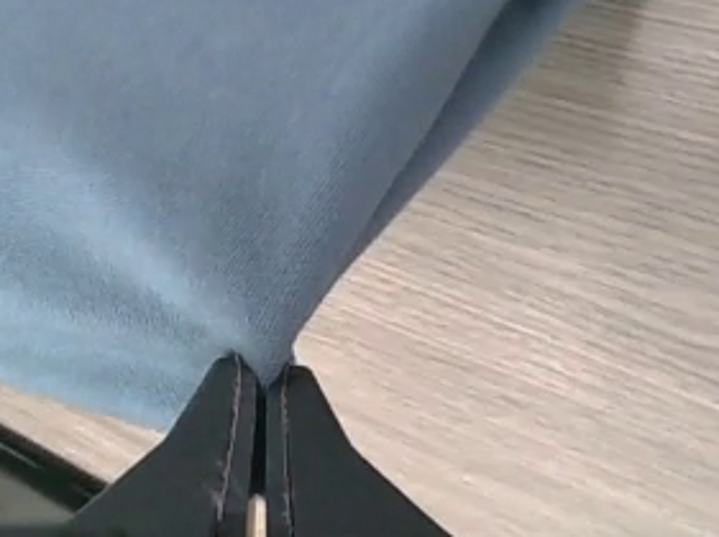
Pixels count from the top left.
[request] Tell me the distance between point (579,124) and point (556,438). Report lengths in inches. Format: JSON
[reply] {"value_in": 3.5}
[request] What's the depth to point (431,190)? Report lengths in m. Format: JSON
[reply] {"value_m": 0.285}
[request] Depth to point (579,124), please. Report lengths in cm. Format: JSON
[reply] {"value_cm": 26.1}
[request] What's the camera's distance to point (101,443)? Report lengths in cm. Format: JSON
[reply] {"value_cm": 37.4}
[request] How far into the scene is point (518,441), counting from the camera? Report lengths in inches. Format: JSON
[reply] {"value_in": 11.5}
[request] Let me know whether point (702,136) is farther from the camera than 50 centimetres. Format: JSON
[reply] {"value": false}
